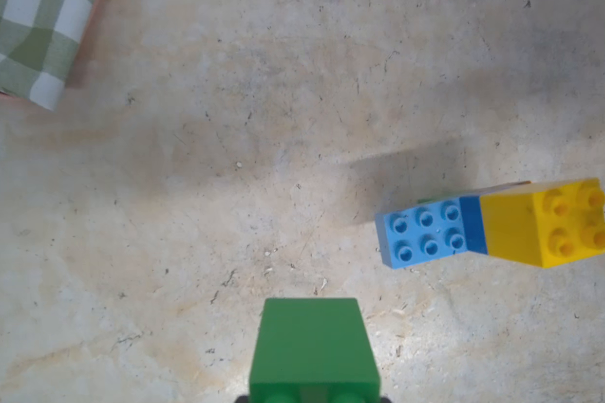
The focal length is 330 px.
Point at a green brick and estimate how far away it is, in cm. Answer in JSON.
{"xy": [313, 372], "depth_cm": 7.0}
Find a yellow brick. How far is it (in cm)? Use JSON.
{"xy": [543, 220], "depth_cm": 13.6}
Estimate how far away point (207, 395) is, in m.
0.24
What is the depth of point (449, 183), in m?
0.25
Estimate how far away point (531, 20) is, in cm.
25.3
